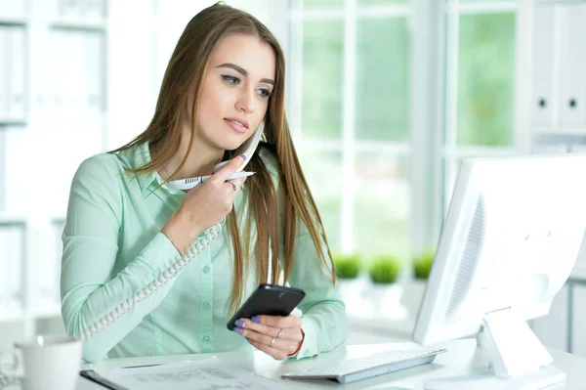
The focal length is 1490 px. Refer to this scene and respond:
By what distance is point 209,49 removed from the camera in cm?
324

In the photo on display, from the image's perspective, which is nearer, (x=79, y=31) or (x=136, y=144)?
(x=136, y=144)

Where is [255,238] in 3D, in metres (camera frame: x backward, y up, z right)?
(-3.47, -0.10, -0.09)

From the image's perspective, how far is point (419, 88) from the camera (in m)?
6.25

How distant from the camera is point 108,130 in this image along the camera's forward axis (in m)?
6.15

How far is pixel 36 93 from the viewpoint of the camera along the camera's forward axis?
19.1ft

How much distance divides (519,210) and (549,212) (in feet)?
0.50

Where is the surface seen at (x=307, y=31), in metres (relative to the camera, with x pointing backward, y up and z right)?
(-6.79, 0.75, 0.06)

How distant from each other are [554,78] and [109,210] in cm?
234

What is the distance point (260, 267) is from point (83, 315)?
2.31ft

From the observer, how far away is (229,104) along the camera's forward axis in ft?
10.6

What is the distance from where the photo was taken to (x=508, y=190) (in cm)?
239

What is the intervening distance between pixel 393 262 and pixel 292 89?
3.69 ft

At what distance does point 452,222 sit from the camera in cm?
231

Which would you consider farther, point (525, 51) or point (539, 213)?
point (525, 51)

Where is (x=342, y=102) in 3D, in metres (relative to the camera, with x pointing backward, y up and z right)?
(-6.63, 0.41, 0.22)

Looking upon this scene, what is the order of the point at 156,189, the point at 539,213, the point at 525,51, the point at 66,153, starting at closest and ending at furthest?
the point at 539,213, the point at 156,189, the point at 525,51, the point at 66,153

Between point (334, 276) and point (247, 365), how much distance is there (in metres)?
0.66

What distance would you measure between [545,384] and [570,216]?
0.32m

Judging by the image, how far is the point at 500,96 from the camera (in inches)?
235

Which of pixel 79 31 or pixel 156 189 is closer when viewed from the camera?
pixel 156 189

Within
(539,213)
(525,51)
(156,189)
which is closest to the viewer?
(539,213)

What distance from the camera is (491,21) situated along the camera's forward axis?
5961 mm
